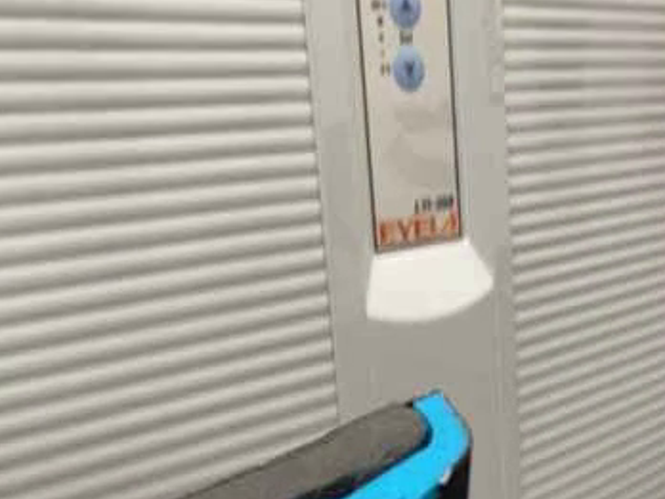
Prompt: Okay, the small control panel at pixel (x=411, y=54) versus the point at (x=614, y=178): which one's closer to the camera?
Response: small control panel at pixel (x=411, y=54)

